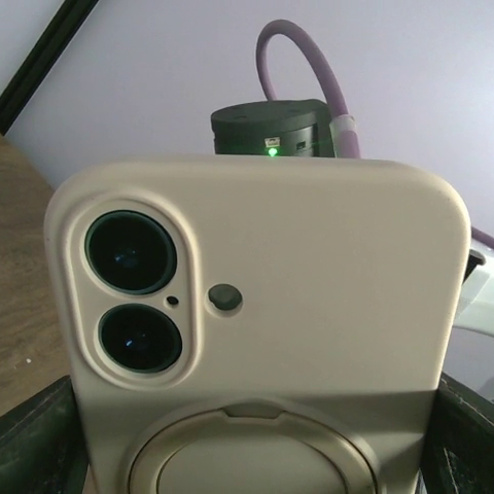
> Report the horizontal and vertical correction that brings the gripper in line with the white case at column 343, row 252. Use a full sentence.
Move 15 mm right and 43 mm up to align with the white case at column 343, row 252.
